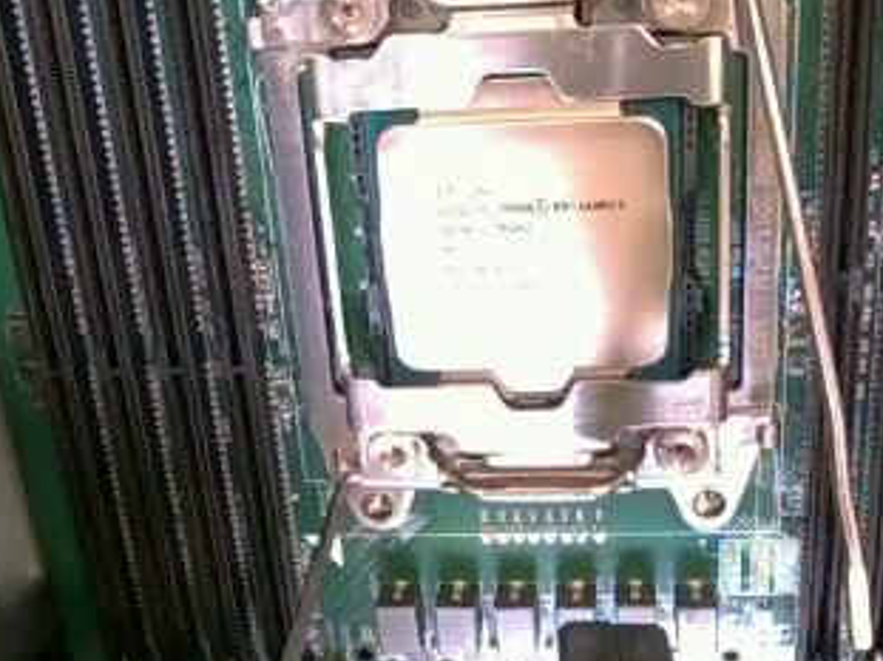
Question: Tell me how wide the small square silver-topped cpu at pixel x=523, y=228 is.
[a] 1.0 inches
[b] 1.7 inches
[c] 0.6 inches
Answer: [b] 1.7 inches

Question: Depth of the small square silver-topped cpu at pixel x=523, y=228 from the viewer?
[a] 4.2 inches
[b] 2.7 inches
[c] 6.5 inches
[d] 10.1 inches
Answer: [c] 6.5 inches

